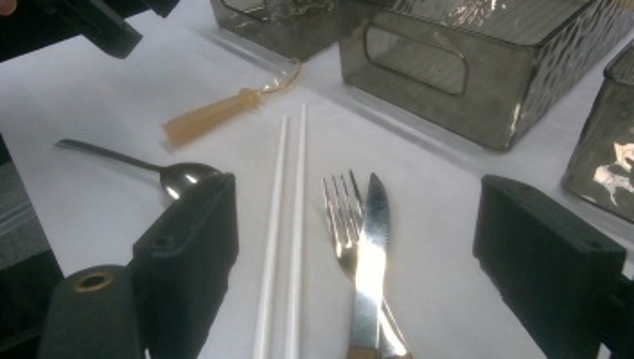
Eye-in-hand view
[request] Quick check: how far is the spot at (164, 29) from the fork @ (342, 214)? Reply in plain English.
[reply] The vector from the spot at (164, 29) to the fork @ (342, 214) has a length of 354 mm.
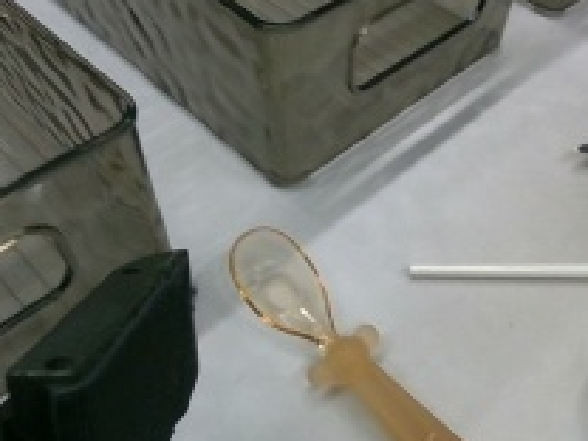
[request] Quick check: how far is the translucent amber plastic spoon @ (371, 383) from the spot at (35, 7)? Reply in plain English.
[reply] The vector from the translucent amber plastic spoon @ (371, 383) to the spot at (35, 7) has a length of 270 mm.
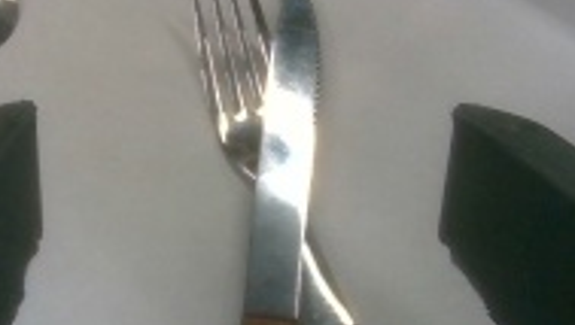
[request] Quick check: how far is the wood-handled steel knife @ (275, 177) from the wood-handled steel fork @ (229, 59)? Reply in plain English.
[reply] The vector from the wood-handled steel knife @ (275, 177) to the wood-handled steel fork @ (229, 59) has a length of 45 mm.
